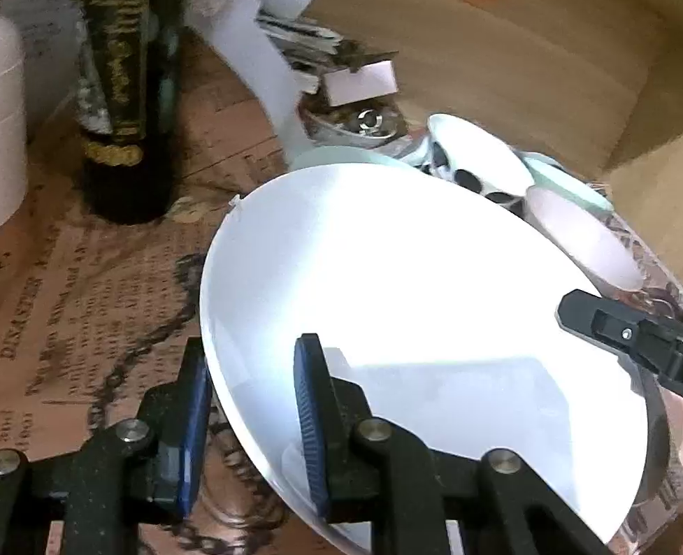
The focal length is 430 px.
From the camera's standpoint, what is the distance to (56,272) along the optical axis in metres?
0.227

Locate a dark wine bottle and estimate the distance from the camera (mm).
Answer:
(130, 66), 197 mm

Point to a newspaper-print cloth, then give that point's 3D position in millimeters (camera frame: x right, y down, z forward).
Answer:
(60, 345), at (-145, 40, 189)

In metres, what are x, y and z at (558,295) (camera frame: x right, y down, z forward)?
(0.115, 0.011, 0.205)

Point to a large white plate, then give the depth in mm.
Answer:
(423, 317), 184 mm

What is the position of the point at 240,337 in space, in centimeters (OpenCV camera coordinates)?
(-3.0, 1.9, 12.8)

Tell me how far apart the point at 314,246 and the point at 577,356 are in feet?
0.456

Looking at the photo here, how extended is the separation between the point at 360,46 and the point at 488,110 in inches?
8.49

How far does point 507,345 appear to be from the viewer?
0.616ft

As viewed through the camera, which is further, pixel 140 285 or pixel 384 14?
pixel 384 14

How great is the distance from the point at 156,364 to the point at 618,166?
2.275 feet

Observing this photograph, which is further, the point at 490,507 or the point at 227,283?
the point at 227,283

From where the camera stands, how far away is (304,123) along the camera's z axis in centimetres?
39.1

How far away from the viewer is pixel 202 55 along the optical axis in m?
0.258

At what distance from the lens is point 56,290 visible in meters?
0.218

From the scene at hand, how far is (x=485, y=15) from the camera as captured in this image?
42.2 centimetres

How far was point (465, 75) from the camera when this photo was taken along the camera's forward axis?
47.4 cm

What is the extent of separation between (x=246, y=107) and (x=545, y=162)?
1.494 ft

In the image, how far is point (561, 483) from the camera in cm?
13.9

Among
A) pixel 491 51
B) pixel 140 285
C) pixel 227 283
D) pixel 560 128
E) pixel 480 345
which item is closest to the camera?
pixel 227 283
